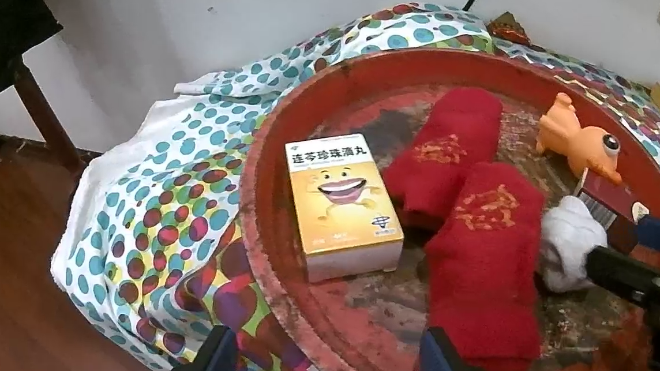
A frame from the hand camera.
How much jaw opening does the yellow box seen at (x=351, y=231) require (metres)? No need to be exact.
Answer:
Probably around 0.05 m.
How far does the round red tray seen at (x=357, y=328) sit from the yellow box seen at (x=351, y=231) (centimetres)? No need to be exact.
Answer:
The distance is about 5 cm.
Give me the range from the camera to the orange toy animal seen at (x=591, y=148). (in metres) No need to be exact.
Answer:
Approximately 0.20 m.
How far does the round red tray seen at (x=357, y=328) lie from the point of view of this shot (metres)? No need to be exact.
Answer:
Its depth is about 0.18 m.
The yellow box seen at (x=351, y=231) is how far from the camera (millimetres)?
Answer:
Somewhere near 176 mm.
